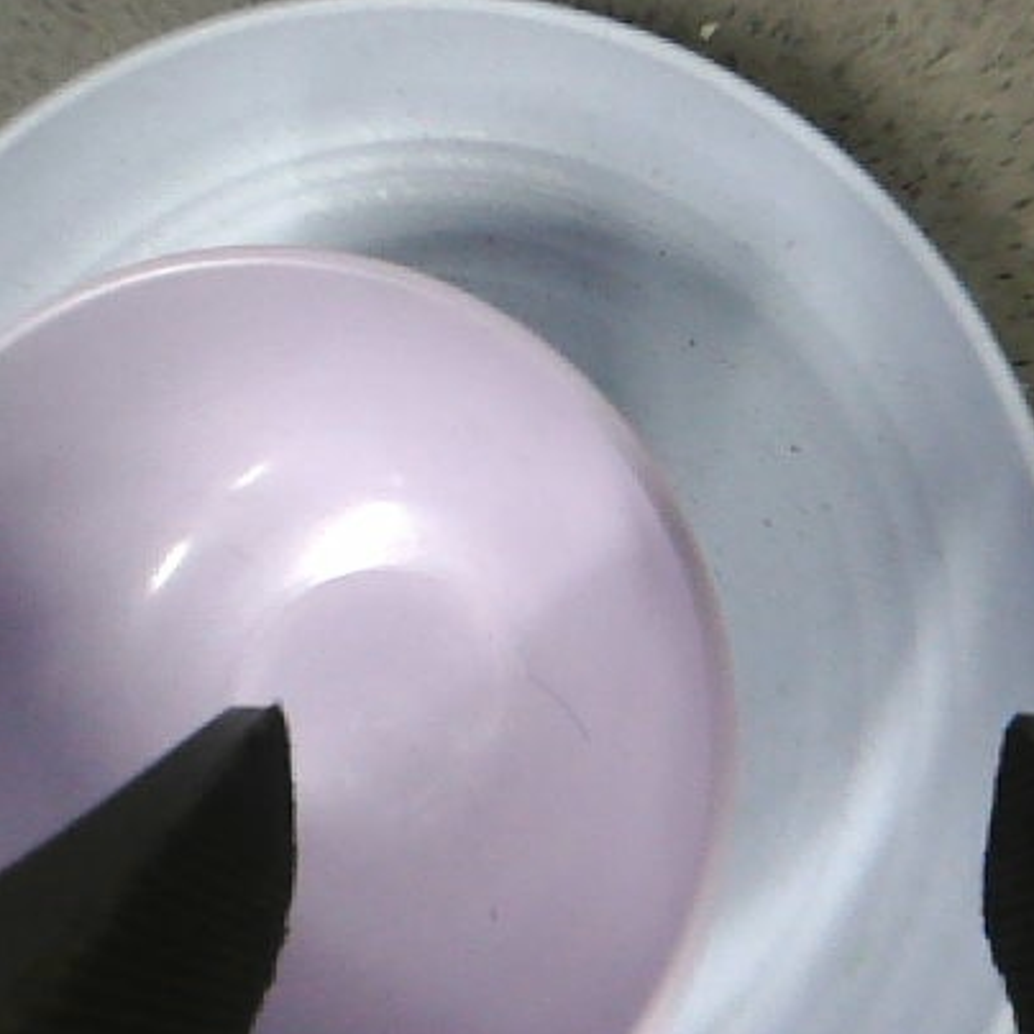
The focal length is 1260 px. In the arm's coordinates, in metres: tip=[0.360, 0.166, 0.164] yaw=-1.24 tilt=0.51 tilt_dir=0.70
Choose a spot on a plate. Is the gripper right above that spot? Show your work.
Plate: at (536, 154)
Spot straight below the gripper: (711, 757)
Offset right in the picture ≈ -0.038 m
Offset up in the picture ≈ 0.098 m
Picture right, in the arm's axes = (cos(yaw), sin(yaw)) = (cos(-1.24), sin(-1.24)) = (0.325, -0.946)
Picture up, in the arm's axes = (-sin(yaw), cos(yaw)) = (0.946, 0.325)
Move = offset right × picture right + offset up × picture up = -0.038 × (0.325, -0.946) + 0.098 × (0.946, 0.325) = (0.080, 0.068) m
Goal = tip + move = (0.360, 0.166) + (0.080, 0.068) = (0.440, 0.234) m
Length of the move = √(0.080² + 0.068²) = 0.105 m
Lined up (within 0.02 m)? 0.105 ≥ 0.02, so no
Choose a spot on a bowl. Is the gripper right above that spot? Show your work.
Bowl: at (298, 477)
Spot straight below the gripper: (711, 757)
Offset right in the picture ≈ -0.079 m
Offset up in the picture ≈ 0.041 m
Picture right, in the arm's axes = (cos(yaw), sin(yaw)) = (cos(-1.24), sin(-1.24)) = (0.325, -0.946)
Picture up, in the arm's axes = (-sin(yaw), cos(yaw)) = (0.946, 0.325)
Move = offset right × picture right + offset up × picture up = -0.079 × (0.325, -0.946) + 0.041 × (0.946, 0.325) = (0.013, 0.088) m
Goal = tip + move = (0.360, 0.166) + (0.013, 0.088) = (0.373, 0.254) m
Length of the move = √(0.013² + 0.088²) = 0.089 m
Lined up (within 0.02 m)? 0.089 ≥ 0.02, so no
